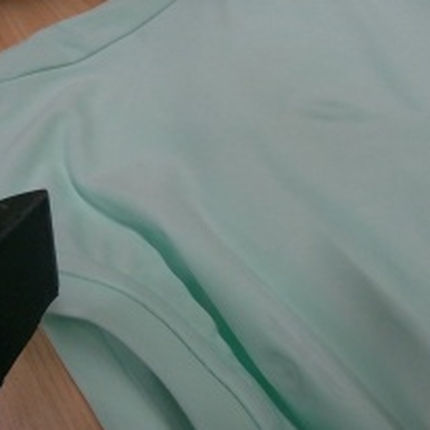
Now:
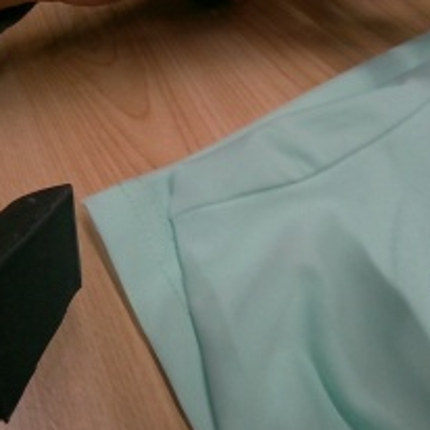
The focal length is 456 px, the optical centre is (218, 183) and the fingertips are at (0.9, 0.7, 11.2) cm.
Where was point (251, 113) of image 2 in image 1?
[48, 23]
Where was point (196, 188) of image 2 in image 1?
out of view
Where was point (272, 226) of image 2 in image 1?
[50, 93]
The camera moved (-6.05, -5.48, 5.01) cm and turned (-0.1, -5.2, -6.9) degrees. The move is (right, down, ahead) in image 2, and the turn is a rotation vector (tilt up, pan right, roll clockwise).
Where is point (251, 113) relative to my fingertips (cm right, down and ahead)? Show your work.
Same point in image 1: (48, 23)
Lens distortion: small
Without the rotation = (48, 23) rotated by (0.1, 5.2, 6.9) degrees = (113, 10)
Disparity in x = 113 - 251 = -138 px
Pixels from centre = 113 - 218 = -105 px
Depth = (focal length * move right - pixels from centre * move ahead) / disparity = (456 * (-6.05) - (-105) * 5.01) / (-138) = (-2758.8 - (-526.05)) / (-138) = -2232.75 / (-138) = 16.2 cm
Right of the camera = (x - centre x) * depth / focal length = (251 - 218) * 16.2 / 456 = 1.2 cm
Down from the camera = (y - centre y) * depth / focal length = (113 - 183) * 16.2 / 456 = -2.5 cm
Offset = (right, down, depth) - fingertips = (1.2, -2.5, 16.2) - (0.9, 0.7, 11.2) = (0.3, -3.2, 5.0) cm
Is that point where the fingertips would close? no
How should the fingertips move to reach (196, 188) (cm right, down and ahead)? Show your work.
Same point in image 1: out of view, so can't triangulate
Depth by eye: about 13.8 cm
Right of the camera = (x - centre x) * depth / focal length = (196 - 218) * 13.8 / 456 = -0.7 cm
Down from the camera = (y - centre y) * depth / focal length = (188 - 183) * 13.8 / 456 = 0.2 cm
Offset = (right, down, depth) - fingertips = (-0.7, 0.2, 13.8) - (0.9, 0.7, 11.2) = (-1.6, -0.5, 2.6) cm
Is that point where the fingertips would close? no
